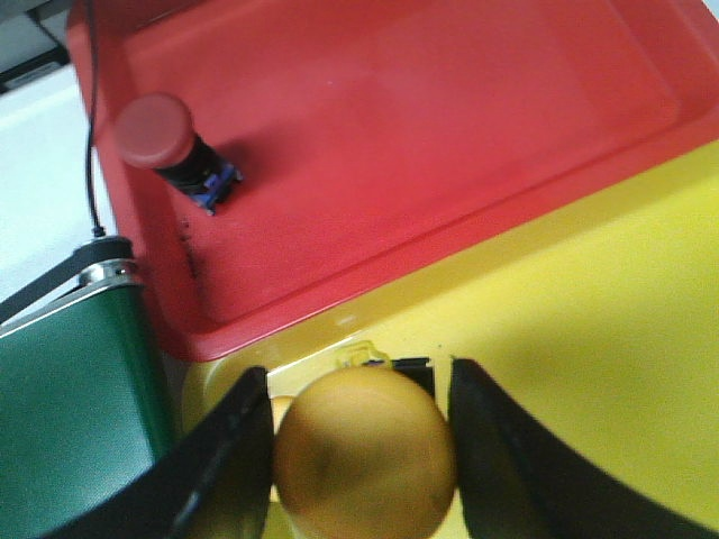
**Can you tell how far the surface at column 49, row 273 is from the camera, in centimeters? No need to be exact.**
Depth: 26 cm.

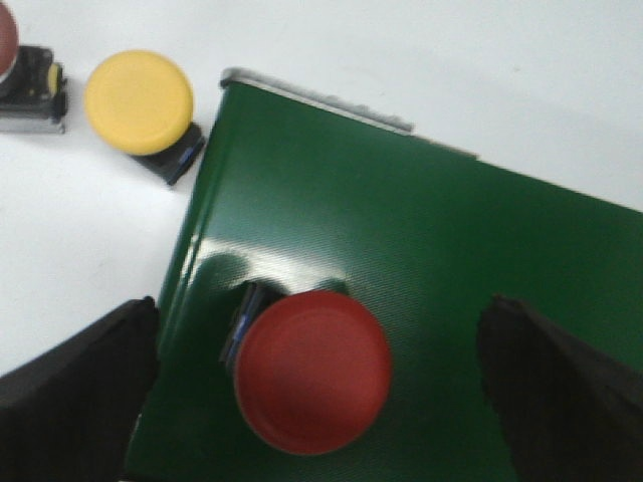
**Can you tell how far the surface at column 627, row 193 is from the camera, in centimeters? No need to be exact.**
Depth: 31 cm.

